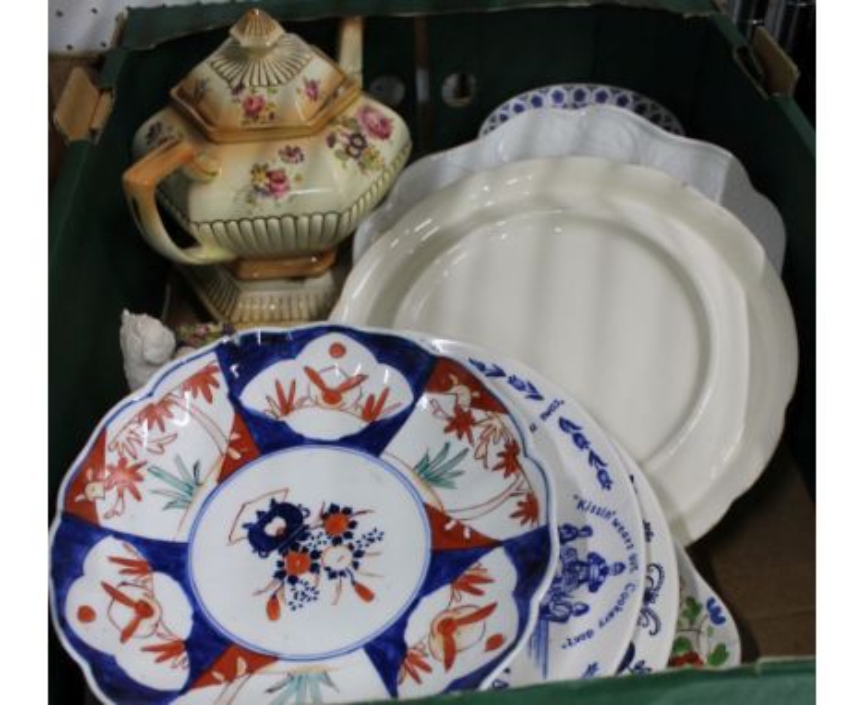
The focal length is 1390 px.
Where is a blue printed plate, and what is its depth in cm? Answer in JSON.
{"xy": [582, 528], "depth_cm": 84.3}
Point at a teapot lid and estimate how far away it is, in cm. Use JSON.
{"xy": [263, 85], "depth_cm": 93.3}
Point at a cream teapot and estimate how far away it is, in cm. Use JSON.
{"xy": [264, 154], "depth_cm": 93.7}
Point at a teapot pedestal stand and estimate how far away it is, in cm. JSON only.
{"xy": [268, 290], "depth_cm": 102.0}
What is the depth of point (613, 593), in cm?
81.3
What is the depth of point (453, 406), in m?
0.889
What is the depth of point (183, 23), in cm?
109.3
